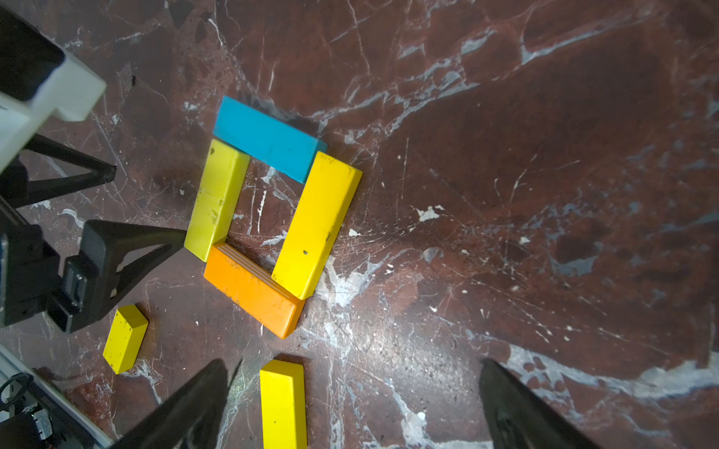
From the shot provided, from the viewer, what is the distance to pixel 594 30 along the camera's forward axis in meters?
0.12

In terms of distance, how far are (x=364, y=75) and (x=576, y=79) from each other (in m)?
0.11

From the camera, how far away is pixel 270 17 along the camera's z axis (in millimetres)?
189

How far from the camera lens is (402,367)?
16.5 cm

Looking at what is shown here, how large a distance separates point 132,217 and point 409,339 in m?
0.29

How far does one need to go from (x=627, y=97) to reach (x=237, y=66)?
246 millimetres

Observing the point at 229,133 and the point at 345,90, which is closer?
the point at 345,90

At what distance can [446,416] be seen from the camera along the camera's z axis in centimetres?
15.6

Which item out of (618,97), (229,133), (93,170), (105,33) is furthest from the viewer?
(105,33)

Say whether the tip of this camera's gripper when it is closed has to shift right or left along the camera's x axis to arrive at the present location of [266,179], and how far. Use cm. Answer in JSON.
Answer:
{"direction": "left", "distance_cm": 6.7}

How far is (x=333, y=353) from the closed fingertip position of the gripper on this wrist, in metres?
0.10

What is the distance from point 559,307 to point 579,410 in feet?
0.17

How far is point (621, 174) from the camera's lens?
0.398 ft

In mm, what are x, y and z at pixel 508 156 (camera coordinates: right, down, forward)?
(86, -36, 138)

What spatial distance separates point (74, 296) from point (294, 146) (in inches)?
6.28

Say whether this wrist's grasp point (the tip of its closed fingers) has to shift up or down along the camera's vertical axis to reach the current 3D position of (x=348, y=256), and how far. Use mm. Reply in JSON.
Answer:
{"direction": "up", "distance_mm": 31}

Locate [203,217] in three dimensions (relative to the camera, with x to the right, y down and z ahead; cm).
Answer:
(-12.0, -0.6, 20.5)

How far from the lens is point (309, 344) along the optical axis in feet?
0.63

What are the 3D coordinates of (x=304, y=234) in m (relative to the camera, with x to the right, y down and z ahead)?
(-0.031, 0.005, 0.171)

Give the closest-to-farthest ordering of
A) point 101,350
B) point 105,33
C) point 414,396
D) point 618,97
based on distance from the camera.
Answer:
1. point 618,97
2. point 414,396
3. point 105,33
4. point 101,350

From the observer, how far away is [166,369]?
254 millimetres

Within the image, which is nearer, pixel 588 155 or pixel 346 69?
pixel 588 155

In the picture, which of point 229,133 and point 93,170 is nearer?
point 229,133

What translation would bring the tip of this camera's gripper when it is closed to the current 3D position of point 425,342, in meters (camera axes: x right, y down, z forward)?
(0.046, 0.017, 0.064)

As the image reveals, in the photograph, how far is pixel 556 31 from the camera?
0.419 ft

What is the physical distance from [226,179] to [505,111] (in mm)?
190

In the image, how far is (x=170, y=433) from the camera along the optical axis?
2.60 inches
